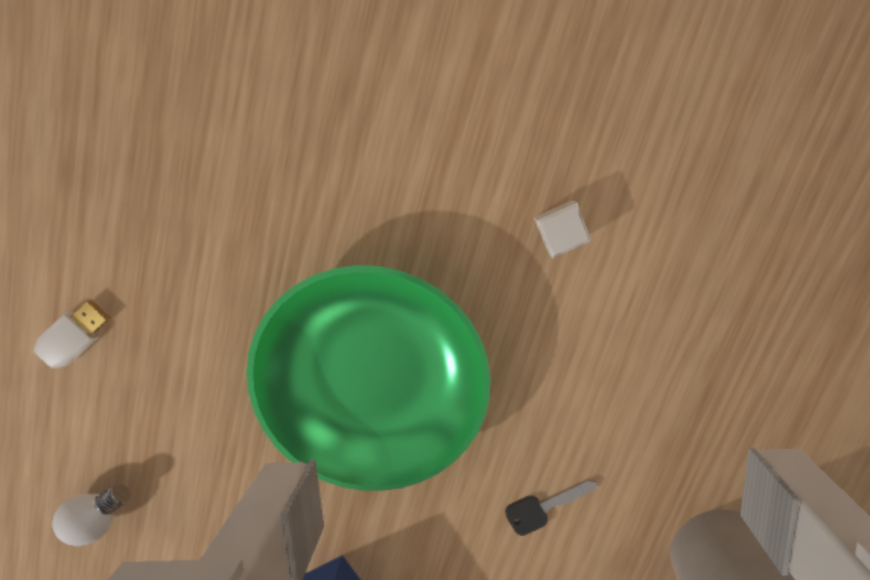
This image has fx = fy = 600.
gap fingertips the block at (563, 229): 6.2 in
the bulb at (88, 515) offset left or right of the fingertips: 8.4 in left
left or right from the gripper to the bowl at (368, 378): left
pixel (574, 241) horizontal side vs hand: right
depth at the key at (537, 509): 13.2 in
jaws-to-pixel (189, 503) translation: 6.9 in left, then 4.2 in down, then 6.2 in forward
jaw tips to the bowl at (368, 378) forward along the gripper's pointing direction: 6.2 in
